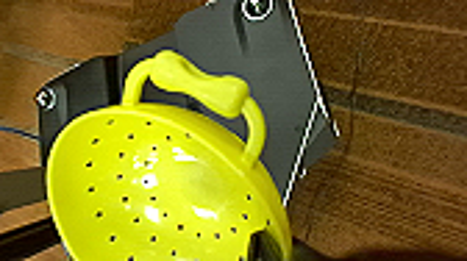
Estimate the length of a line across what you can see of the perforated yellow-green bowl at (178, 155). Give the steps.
Actual size ≈ 10.3 cm
Edge pixels: (51, 155), (257, 155)
Size in the image = 257 - 51 = 206 px
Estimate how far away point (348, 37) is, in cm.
66.5
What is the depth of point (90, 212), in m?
0.140
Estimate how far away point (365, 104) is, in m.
0.654
